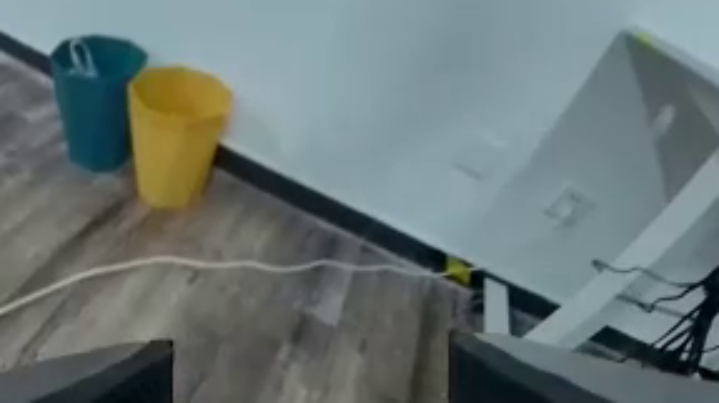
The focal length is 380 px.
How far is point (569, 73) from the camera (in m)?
0.683
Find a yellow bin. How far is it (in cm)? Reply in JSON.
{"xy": [186, 128], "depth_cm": 78.9}
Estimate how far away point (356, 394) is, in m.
0.720
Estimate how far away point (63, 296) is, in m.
0.691
